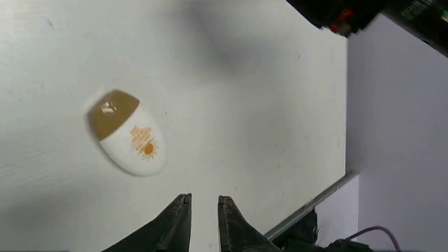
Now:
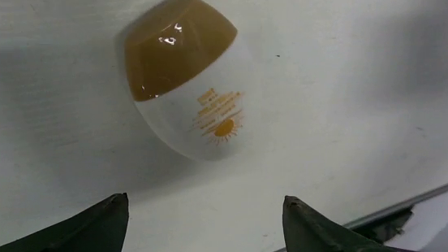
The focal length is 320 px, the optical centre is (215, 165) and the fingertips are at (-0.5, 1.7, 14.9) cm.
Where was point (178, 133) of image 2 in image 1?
[125, 156]
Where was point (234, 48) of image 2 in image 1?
[140, 107]
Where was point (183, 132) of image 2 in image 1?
[127, 154]
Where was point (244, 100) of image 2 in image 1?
[154, 131]
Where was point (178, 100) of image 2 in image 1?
[120, 134]
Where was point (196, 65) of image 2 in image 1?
[123, 116]
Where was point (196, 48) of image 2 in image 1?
[121, 110]
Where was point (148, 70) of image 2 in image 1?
[102, 123]
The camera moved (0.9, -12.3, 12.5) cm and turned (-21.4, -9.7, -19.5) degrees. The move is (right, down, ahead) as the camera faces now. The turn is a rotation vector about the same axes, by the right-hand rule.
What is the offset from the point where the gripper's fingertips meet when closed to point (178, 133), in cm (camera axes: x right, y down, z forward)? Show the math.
Match in image 1: (125, 156)
Lens distortion: small
Without the rotation = (125, 156) rotated by (21.4, 9.7, 19.5) degrees = (205, 10)
Parallax in y = 10 - 133 = -123 px
Pixels from centre = 10 - 165 = -155 px
Depth = (focal length * move down - pixels from centre * move ahead) / parallax = (320 * (-12.3) - (-155) * 12.5) / (-123) = (-3936 - (-1937.5)) / (-123) = -1998.5 / (-123) = 16.2 cm
Right of the camera = (x - centre x) * depth / focal length = (178 - 215) * 16.2 / 320 = -1.9 cm
Down from the camera = (y - centre y) * depth / focal length = (133 - 165) * 16.2 / 320 = -1.6 cm
From the fingertips = (right, down, depth) - fingertips = (-1.9, -1.6, 16.2) - (-0.5, 1.7, 14.9) = (-1.4, -3.3, 1.3) cm
Between the fingers? no
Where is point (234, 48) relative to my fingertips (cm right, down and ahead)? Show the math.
Match in image 1: (140, 107)
Lens distortion: small
Without the rotation = (140, 107) rotated by (21.4, 9.7, 19.5) degrees = (237, -44)
Parallax in y = -44 - 48 = -92 px
Pixels from centre = -44 - 165 = -209 px
Depth = (focal length * move down - pixels from centre * move ahead) / parallax = (320 * (-12.3) - (-209) * 12.5) / (-92) = (-3936 - (-2612.5)) / (-92) = -1323.5 / (-92) = 14.4 cm
Right of the camera = (x - centre x) * depth / focal length = (234 - 215) * 14.4 / 320 = 0.9 cm
Down from the camera = (y - centre y) * depth / focal length = (48 - 165) * 14.4 / 320 = -5.3 cm
From the fingertips = (right, down, depth) - fingertips = (0.9, -5.3, 14.4) - (-0.5, 1.7, 14.9) = (1.4, -7.0, -0.5) cm
Between the fingers? no
